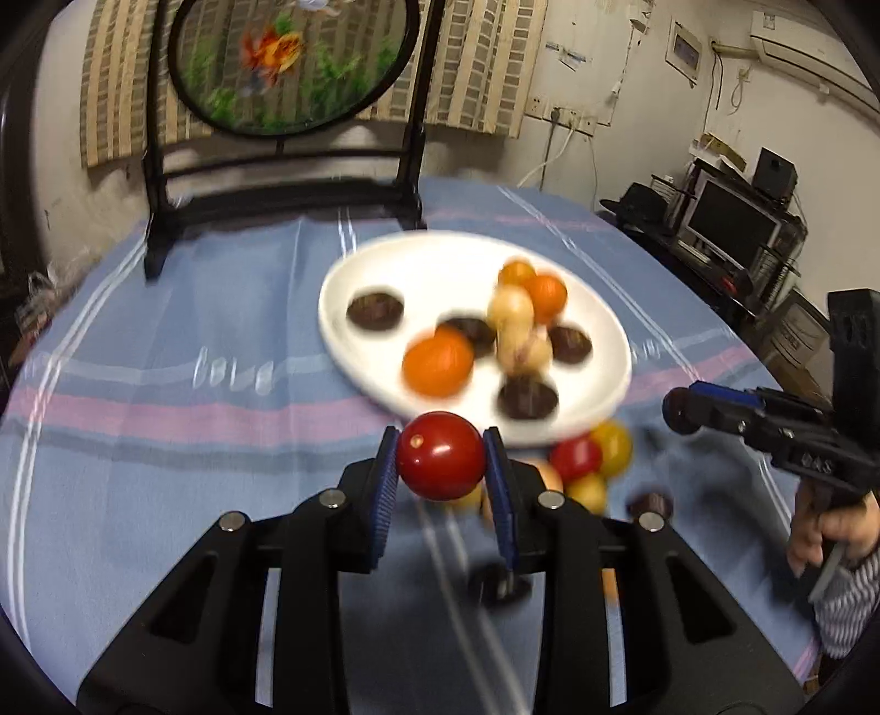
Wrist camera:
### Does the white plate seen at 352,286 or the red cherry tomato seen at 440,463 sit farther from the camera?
white plate

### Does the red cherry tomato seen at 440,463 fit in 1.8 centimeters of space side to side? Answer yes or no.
no

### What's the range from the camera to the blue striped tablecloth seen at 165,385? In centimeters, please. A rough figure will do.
18

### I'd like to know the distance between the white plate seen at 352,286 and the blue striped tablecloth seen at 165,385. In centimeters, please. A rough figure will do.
17

